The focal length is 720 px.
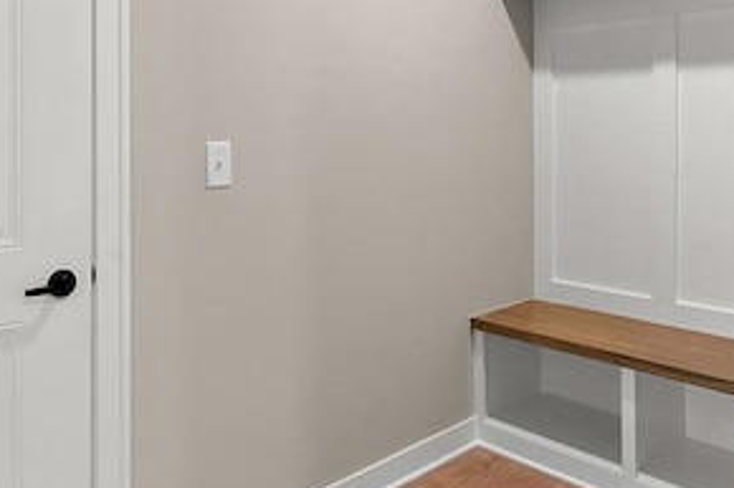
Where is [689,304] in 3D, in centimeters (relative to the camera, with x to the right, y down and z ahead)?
(112, 19, 257)

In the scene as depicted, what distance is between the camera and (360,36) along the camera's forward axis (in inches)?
87.9

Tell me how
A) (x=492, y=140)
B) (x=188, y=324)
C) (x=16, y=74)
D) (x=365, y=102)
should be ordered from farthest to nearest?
(x=492, y=140), (x=365, y=102), (x=188, y=324), (x=16, y=74)

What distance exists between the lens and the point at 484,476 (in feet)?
8.69

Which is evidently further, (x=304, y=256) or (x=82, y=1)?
(x=304, y=256)

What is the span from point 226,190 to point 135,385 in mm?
534

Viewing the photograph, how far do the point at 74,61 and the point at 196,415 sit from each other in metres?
0.96

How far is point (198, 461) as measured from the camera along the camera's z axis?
6.58ft

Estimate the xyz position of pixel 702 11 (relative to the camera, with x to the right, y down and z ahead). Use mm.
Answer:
(1158, -808, 2382)

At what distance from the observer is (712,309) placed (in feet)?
8.28

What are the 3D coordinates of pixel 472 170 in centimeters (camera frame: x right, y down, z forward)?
(39, -29, 269)

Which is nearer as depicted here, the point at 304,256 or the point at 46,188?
the point at 46,188

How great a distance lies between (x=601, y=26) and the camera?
2.65 meters

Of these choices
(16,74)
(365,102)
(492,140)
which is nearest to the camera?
(16,74)

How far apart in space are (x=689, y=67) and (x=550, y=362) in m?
1.31

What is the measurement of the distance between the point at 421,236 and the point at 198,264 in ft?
2.90

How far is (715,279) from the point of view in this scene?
2505 millimetres

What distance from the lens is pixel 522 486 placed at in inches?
102

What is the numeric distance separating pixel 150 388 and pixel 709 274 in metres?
1.85

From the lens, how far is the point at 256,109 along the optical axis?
1991 mm

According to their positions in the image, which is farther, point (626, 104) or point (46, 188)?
point (626, 104)

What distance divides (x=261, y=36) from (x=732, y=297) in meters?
1.78

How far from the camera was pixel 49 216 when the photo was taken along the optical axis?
163 centimetres
